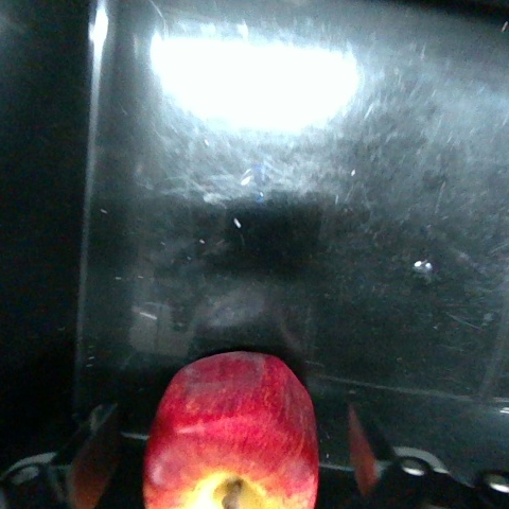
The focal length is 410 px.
Q: depth from camera for the apple at column 231, row 435
Tell me briefly.
A: In camera coordinates, the apple at column 231, row 435 has a depth of 13.7 cm.
